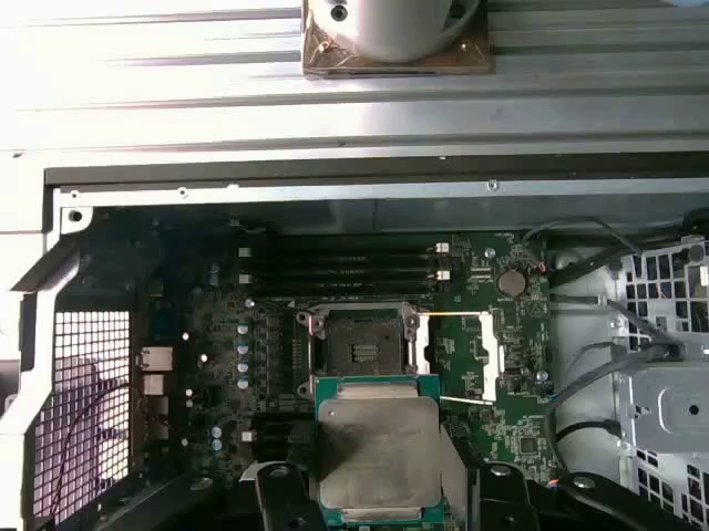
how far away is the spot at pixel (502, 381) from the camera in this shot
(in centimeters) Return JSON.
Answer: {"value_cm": 33.2}
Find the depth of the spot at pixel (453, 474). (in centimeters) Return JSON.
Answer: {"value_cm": 13.2}
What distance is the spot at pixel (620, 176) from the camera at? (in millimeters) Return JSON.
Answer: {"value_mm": 192}
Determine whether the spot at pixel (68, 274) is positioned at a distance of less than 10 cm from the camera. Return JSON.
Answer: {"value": false}
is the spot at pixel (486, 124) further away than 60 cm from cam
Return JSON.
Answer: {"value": false}
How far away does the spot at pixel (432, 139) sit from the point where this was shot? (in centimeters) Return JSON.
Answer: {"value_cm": 37.2}
